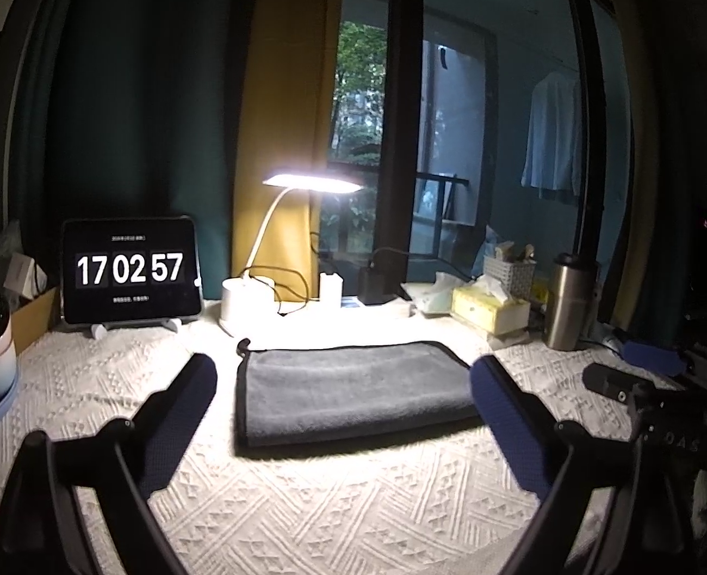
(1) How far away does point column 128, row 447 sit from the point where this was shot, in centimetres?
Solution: Its depth is about 6.5 cm.
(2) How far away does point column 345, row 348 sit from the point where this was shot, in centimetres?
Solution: Its depth is about 49.0 cm.
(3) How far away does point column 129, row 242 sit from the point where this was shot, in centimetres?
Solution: Its depth is about 46.7 cm.
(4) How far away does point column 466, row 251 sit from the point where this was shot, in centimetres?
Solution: Its depth is about 251.7 cm.
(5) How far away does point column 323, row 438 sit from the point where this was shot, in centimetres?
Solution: Its depth is about 29.7 cm.
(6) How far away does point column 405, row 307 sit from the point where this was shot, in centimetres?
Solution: Its depth is about 64.8 cm.
